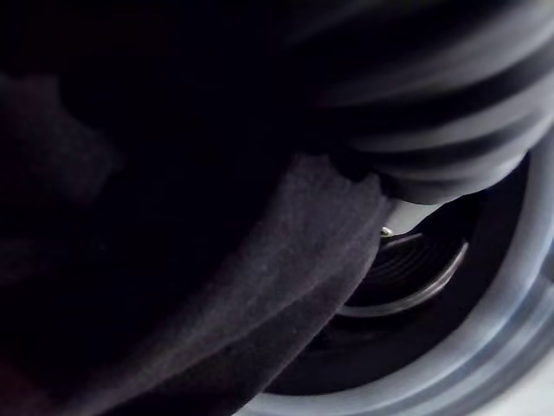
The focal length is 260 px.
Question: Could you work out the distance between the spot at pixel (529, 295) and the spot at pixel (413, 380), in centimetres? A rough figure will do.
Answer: 8 cm.

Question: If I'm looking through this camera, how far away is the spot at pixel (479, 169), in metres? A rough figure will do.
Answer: 0.08 m.

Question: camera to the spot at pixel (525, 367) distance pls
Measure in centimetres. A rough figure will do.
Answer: 15 cm.

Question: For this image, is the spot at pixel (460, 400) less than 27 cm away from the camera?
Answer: Yep.

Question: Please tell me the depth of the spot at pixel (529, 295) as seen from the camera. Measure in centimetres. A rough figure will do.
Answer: 15 cm.

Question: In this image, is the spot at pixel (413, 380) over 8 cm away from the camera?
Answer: Yep.

